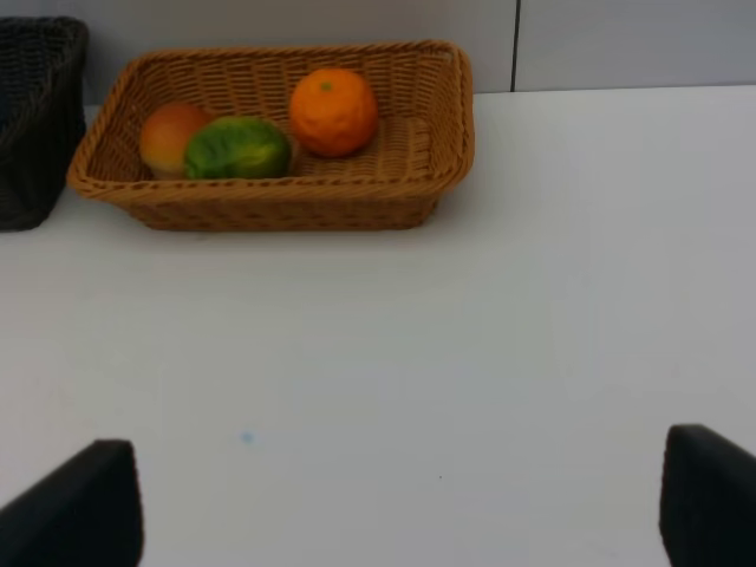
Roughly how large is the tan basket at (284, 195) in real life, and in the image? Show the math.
Actual size ≈ 28.8 cm
Edge pixels: (78, 147), (473, 132)
Size in pixels = sqrt((473 - 78)^2 + (147 - 132)^2) = 395 px
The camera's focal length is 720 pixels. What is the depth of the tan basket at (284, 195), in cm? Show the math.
Distance from the camera = focal length * actual size / size in pixels = 720 * 28.8 / 395 = 52.5 cm
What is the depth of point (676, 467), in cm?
11.7
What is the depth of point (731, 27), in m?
0.602
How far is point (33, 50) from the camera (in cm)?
60.1
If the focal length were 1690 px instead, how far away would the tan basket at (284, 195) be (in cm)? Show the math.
Distance from the camera = focal length * actual size / size in pixels = 1690 * 28.8 / 395 = 123.2 cm
